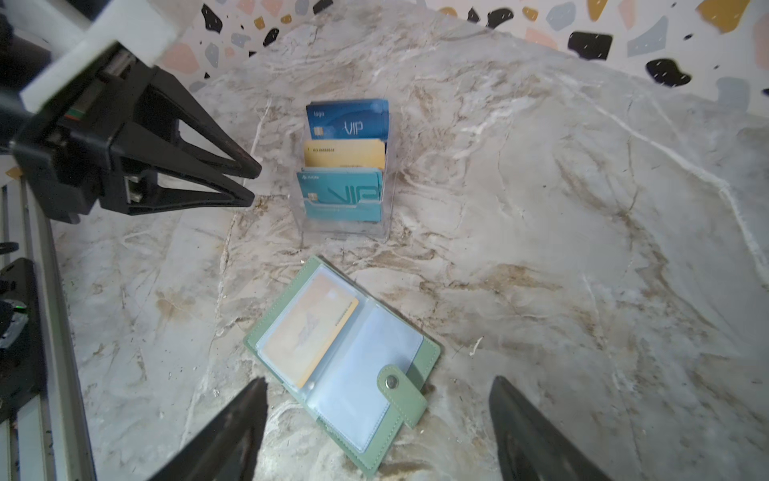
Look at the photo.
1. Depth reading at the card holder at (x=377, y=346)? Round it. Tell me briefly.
The depth of the card holder at (x=377, y=346) is 23 centimetres.
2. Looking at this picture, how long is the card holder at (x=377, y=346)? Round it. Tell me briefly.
At its longest, the card holder at (x=377, y=346) measures roughly 16 centimetres.
